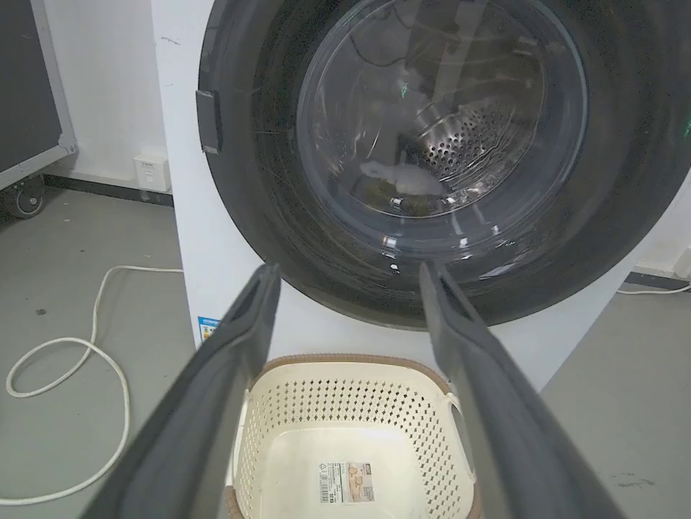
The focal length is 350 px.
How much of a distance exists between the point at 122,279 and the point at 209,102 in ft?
2.12

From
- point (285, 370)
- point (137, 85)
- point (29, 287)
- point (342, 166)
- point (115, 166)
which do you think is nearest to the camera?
point (342, 166)

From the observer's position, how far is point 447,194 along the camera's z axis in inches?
17.68

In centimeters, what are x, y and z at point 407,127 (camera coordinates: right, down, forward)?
(7.3, -15.6, 41.1)

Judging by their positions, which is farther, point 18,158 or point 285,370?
point 18,158

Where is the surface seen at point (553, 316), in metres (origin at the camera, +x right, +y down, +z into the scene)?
(0.298, 0.083, 0.497)

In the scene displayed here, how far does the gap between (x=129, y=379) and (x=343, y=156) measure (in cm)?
54.2

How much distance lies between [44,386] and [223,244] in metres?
0.43

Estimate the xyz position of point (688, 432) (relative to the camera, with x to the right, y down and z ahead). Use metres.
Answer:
(0.692, 0.350, 0.665)

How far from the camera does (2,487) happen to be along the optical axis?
46.8 centimetres

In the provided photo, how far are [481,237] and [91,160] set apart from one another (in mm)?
1151

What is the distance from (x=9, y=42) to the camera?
75.1cm

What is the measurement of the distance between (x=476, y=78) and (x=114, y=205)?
1106 millimetres

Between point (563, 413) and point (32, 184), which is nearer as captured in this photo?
point (563, 413)

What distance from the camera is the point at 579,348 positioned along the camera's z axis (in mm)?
821

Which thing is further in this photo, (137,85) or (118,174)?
(118,174)

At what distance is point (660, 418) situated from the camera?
2.253 ft

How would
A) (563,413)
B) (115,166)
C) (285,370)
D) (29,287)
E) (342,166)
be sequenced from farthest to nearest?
(115,166)
(29,287)
(563,413)
(285,370)
(342,166)

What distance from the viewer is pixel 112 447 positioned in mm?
532

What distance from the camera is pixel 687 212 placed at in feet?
3.05

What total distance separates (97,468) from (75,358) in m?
0.23

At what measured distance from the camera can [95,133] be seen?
1003 millimetres

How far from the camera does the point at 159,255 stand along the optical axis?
91.4 cm
